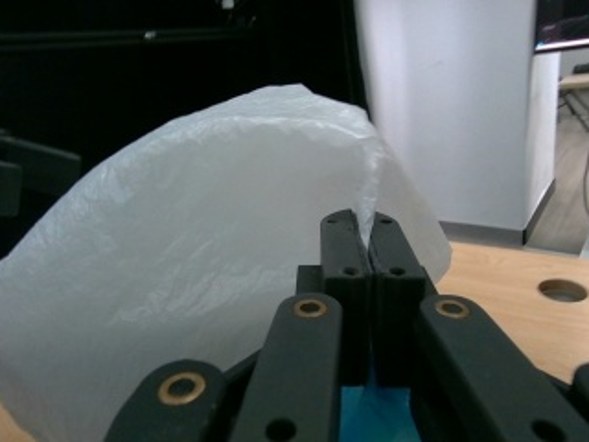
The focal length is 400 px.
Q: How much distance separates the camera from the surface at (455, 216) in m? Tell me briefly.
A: Close to 1.9 metres.
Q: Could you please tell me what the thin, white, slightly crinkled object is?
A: It looks like a white plastic bag.
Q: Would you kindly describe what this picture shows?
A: A black robotic gripper is pinching the edge of a thin white plastic bag above a light wooden table, with a pale wall or pillar and a dark area in the background.
